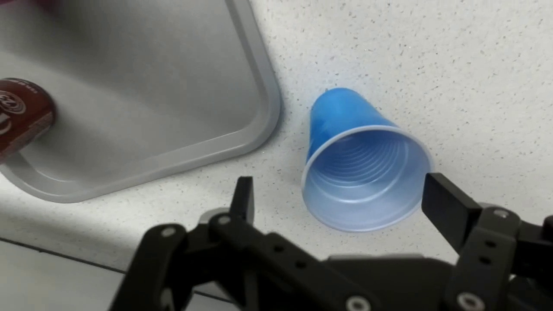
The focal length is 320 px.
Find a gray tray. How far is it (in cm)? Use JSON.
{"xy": [152, 69], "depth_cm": 29.2}
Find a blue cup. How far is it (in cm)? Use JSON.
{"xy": [375, 204], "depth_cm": 25.0}
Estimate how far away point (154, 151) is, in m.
0.335
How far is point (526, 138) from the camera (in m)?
0.336
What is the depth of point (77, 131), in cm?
32.3
